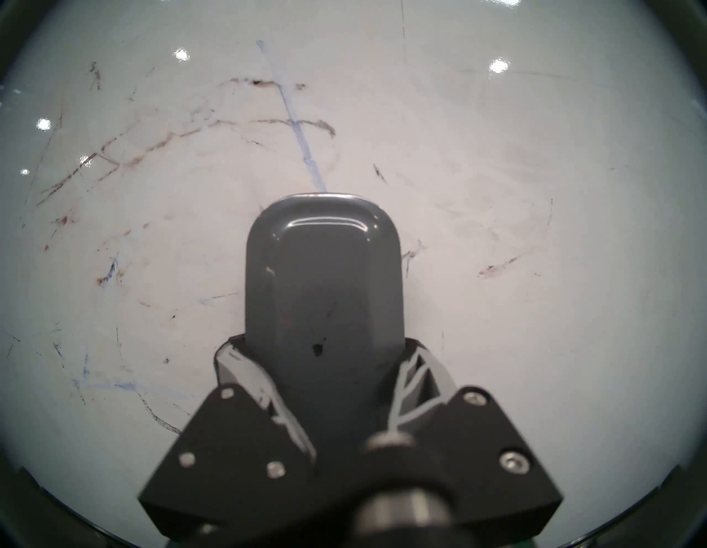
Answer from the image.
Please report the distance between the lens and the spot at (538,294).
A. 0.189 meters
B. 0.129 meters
B
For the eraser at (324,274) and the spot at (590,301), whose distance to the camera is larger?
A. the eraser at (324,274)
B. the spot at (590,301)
B
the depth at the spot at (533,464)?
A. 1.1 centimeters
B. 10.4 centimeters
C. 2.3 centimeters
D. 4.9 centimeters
D
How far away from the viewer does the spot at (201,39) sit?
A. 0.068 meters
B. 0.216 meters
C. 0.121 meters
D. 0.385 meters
C
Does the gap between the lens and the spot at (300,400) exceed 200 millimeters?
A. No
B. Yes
A
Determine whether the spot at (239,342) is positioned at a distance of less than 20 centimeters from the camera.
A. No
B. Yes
B
